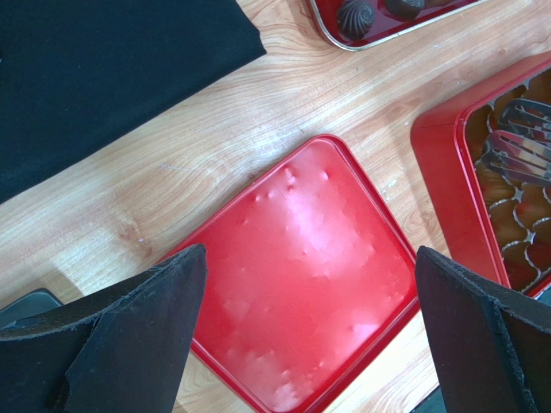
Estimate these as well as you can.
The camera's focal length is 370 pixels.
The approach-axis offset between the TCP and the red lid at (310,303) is 0.058 m.
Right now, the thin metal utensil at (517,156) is 0.235 m from the gripper tips.
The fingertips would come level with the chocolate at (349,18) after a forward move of 0.209 m.
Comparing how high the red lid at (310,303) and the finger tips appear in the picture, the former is lower.
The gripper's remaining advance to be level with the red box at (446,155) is 0.145 m.
